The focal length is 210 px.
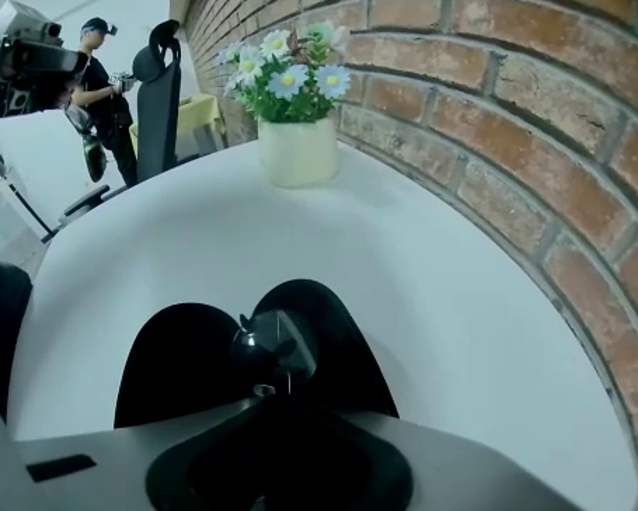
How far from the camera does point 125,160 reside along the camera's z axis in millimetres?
1070

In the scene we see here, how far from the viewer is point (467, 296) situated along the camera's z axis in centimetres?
17.4

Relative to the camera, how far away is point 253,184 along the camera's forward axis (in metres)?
0.288

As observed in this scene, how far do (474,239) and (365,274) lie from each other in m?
0.149

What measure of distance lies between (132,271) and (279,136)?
0.742 feet

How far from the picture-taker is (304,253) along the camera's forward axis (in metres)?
0.200

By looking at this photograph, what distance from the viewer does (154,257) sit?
193 millimetres

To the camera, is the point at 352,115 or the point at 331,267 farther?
the point at 352,115

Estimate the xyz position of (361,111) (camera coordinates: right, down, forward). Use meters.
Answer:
(0.075, -0.240, 0.335)

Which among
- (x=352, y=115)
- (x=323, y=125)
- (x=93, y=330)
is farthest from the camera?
(x=352, y=115)

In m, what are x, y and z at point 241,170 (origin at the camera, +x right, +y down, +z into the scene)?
(-0.118, -0.139, 0.321)

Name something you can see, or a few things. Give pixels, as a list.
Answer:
- brick wall (534, 115)

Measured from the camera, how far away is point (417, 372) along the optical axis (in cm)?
13.0

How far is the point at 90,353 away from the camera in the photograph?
4.48 inches

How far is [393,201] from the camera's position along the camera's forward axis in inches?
10.42

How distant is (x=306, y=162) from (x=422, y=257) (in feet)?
0.560

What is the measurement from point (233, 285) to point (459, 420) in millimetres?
202

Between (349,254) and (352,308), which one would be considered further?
(349,254)
